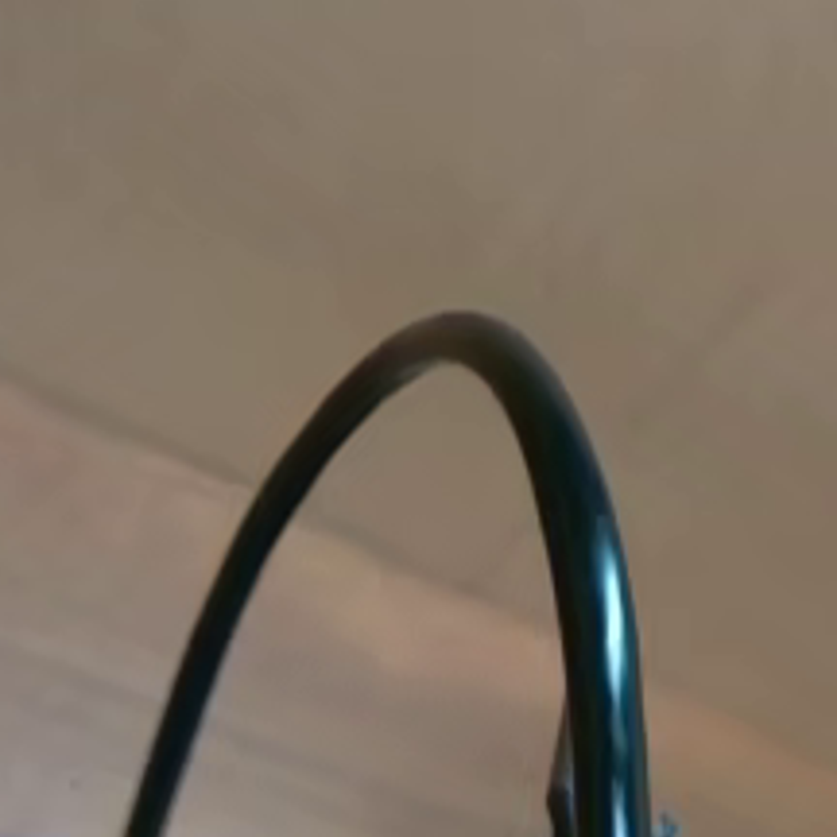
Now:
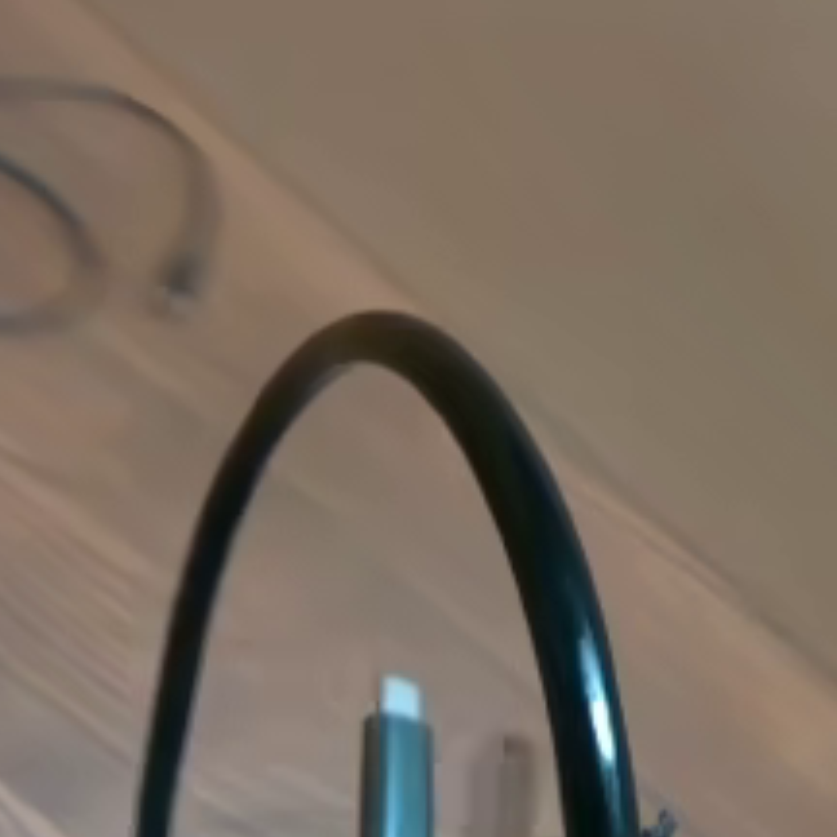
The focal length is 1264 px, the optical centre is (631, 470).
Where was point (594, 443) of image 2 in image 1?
[62, 387]
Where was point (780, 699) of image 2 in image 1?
[338, 593]
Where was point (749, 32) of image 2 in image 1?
out of view
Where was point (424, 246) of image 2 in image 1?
out of view
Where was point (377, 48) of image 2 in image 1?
out of view
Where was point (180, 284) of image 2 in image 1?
out of view
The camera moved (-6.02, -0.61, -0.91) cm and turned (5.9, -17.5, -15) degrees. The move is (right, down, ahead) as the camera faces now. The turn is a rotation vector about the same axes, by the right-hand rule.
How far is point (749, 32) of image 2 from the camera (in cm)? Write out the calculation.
In image 1: out of view, so can't triangulate
Depth by eye ≈ 60.5 cm
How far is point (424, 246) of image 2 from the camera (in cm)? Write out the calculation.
In image 1: out of view, so can't triangulate
Depth by eye ≈ 75.7 cm
